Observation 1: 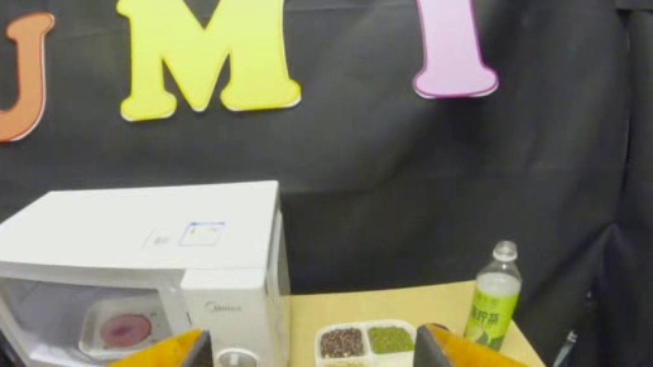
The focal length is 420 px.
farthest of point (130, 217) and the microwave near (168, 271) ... point (130, 217)
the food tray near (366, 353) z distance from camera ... 21.5in
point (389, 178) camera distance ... 30.3in
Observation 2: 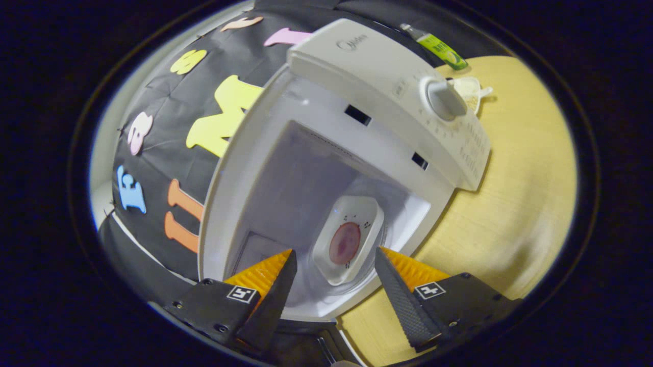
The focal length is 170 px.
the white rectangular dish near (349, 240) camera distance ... 9.8in
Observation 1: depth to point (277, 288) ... 17.9in
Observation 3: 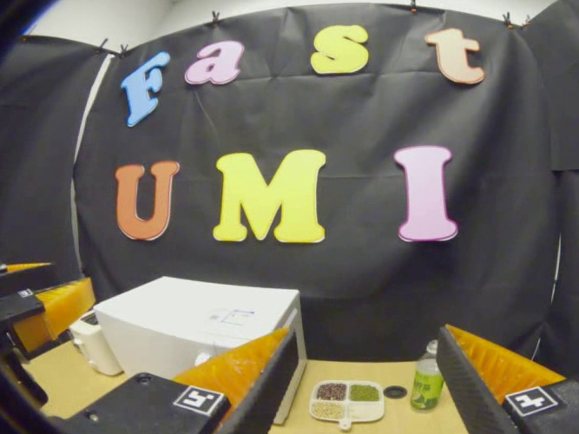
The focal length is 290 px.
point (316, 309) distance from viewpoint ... 30.9in
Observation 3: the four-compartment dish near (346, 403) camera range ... 18.4in
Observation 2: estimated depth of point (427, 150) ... 5.0in
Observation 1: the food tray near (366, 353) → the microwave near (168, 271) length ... 13.3in
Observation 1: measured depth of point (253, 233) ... 17.7in
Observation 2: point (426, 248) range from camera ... 7.0in
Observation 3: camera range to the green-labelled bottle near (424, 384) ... 14.8in
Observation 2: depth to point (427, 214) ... 6.6in
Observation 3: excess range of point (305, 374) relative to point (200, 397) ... 21.6in
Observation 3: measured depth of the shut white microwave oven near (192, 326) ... 17.8in
